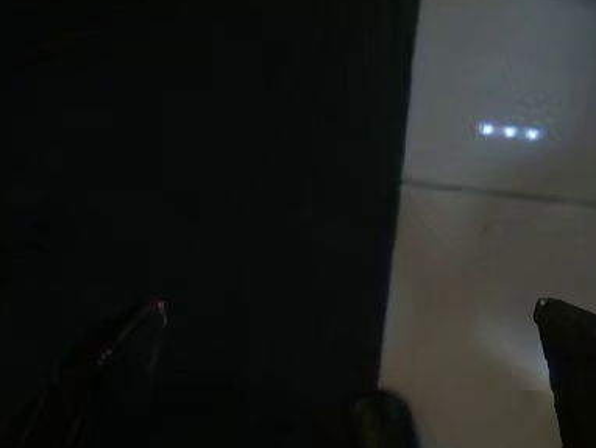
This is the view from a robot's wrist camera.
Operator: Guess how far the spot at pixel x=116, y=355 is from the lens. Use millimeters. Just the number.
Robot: 87
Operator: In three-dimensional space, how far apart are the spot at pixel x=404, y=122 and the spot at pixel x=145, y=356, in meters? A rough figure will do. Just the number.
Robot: 0.57
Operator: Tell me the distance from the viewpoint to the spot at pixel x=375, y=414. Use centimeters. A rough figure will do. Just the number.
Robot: 59
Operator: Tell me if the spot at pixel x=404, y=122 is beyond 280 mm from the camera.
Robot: Yes
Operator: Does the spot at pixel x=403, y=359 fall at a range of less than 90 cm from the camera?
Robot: Yes
